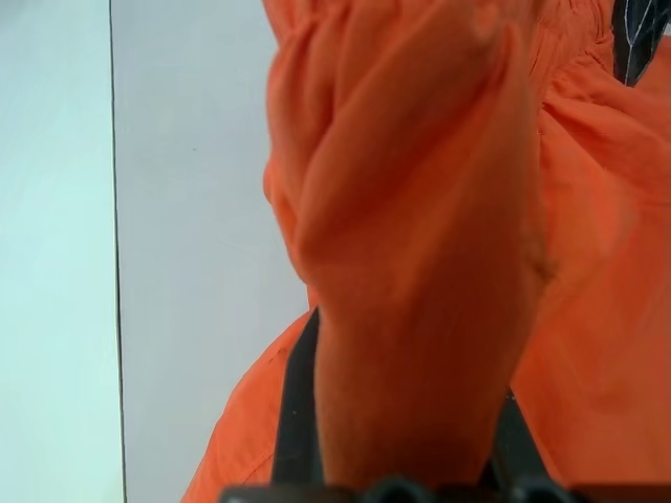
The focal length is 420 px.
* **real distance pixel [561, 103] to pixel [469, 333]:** 13.5 centimeters.
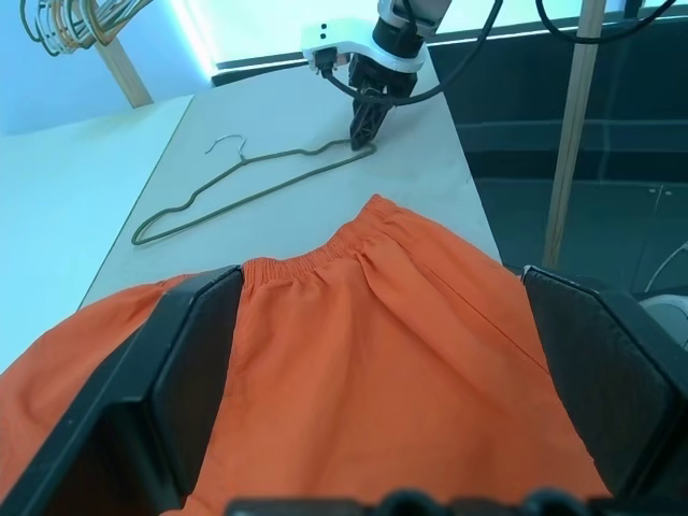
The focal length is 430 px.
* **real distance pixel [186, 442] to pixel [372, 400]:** 21.2 centimeters.
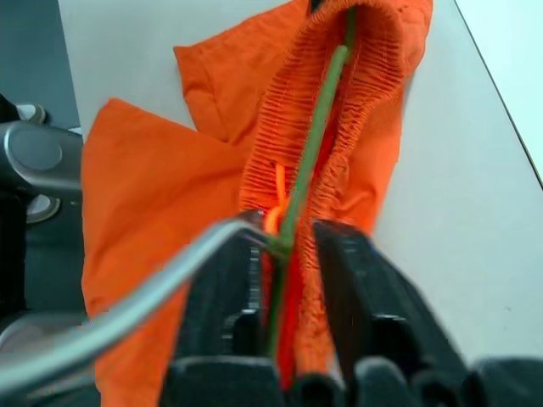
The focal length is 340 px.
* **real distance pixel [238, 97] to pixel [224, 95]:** 1.3 centimeters.
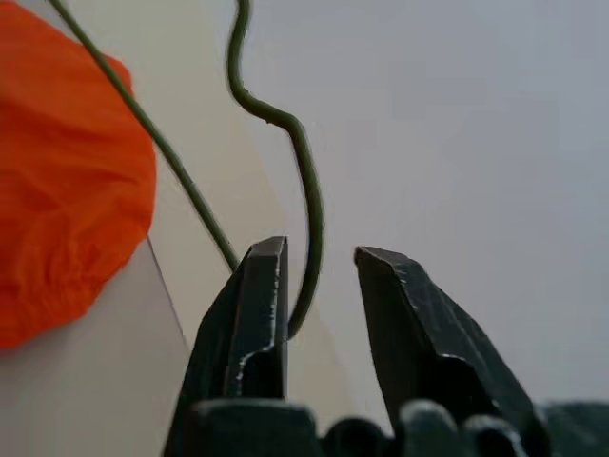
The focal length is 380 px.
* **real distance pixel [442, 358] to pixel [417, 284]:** 1.6 centimeters.
